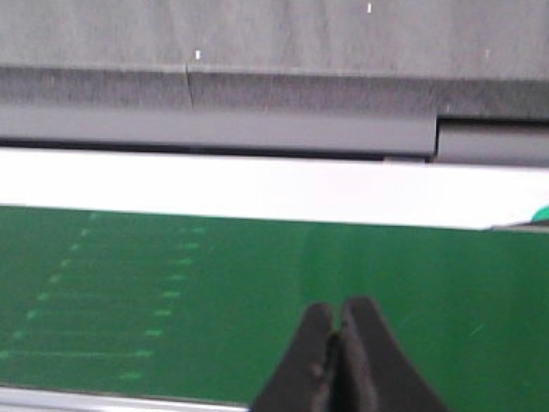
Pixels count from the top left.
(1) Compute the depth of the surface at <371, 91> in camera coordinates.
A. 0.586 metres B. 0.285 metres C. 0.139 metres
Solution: A
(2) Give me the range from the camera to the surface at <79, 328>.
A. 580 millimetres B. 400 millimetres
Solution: B
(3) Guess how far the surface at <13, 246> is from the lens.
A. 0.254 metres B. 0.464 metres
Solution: B
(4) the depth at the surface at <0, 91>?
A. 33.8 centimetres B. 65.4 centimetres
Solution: B
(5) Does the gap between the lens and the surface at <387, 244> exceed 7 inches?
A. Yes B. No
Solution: A
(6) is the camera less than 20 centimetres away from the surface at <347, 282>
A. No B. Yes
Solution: A
